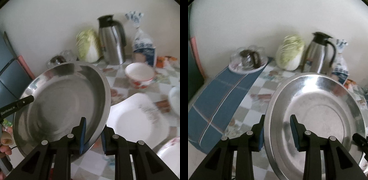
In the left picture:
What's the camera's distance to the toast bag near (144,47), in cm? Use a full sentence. Relative to the camera, the toast bag near (144,47) sits at a depth of 30 centimeters.
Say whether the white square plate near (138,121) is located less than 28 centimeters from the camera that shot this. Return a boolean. True
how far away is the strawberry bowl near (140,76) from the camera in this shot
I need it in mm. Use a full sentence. The strawberry bowl near (140,76) is at a depth of 320 millimeters.
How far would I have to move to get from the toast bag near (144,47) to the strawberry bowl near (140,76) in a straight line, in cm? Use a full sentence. The estimated distance from the strawberry bowl near (140,76) to the toast bag near (144,47) is 15 centimeters.
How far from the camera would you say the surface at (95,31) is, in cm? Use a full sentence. In camera coordinates, the surface at (95,31) has a depth of 40 centimeters.
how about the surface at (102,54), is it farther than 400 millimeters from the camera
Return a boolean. True
